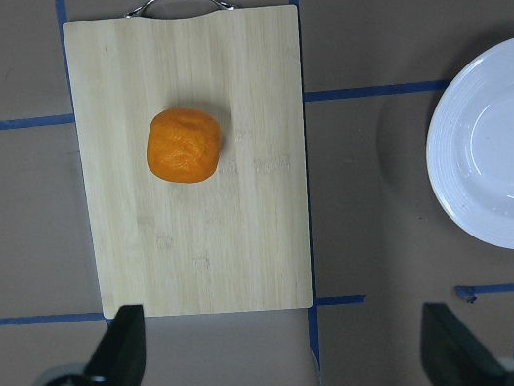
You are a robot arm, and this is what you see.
**Question:** Suppose you drive the end effector forward by 400 millimeters. Would you still come up short of the orange near (186,136)?
A) Yes B) No
**Answer:** B

**Question:** Suppose you drive the end effector forward by 200 millimeters. Would you still come up short of the bamboo cutting board near (218,244)?
A) No B) Yes
**Answer:** B

**Question:** Suppose you drive the end effector forward by 200 millimeters. Would you still come up short of the white round plate near (490,147)?
A) No B) Yes
**Answer:** B

**Question:** Is the arm lined up on the bamboo cutting board near (218,244), give or take 40 millimeters?
A) Yes B) No
**Answer:** B

